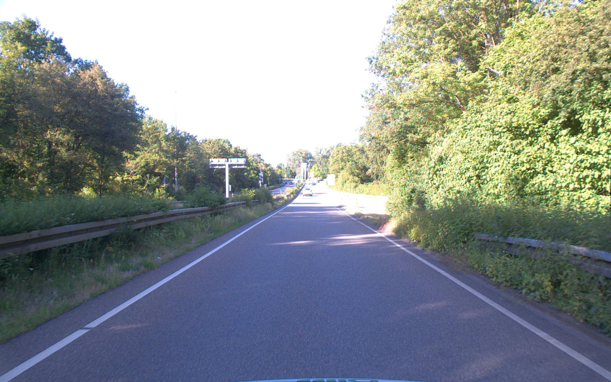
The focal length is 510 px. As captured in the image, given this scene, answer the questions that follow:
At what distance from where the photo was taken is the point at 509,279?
27.0ft

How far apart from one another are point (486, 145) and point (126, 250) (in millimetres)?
9992

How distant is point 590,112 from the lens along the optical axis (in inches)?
438

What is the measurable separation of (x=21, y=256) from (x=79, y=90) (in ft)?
89.9

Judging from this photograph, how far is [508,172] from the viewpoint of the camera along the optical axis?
14018mm

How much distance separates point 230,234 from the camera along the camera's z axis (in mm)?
18046

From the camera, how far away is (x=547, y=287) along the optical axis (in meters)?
7.02

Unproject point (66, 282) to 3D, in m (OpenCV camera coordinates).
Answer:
(-3.68, 1.36, 7.75)

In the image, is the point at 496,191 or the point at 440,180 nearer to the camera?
the point at 496,191

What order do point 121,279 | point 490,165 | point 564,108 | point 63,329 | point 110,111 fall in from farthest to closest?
point 110,111
point 490,165
point 564,108
point 121,279
point 63,329

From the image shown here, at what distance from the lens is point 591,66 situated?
10880 mm

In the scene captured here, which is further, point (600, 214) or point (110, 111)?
point (110, 111)

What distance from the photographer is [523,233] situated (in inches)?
339

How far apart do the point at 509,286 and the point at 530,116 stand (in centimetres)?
644

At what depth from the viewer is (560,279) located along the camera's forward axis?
7.03 meters

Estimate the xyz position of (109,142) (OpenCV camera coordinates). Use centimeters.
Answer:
(-1255, -270, 3210)

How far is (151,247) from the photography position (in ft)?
40.1

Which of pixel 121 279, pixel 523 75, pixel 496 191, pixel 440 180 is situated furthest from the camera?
pixel 440 180

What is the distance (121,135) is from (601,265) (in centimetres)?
3063

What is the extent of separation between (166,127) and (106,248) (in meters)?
44.1

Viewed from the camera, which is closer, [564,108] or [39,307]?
[39,307]

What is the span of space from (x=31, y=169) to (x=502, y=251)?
1119 inches

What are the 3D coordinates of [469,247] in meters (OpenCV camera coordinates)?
(3.35, 1.19, 10.82)
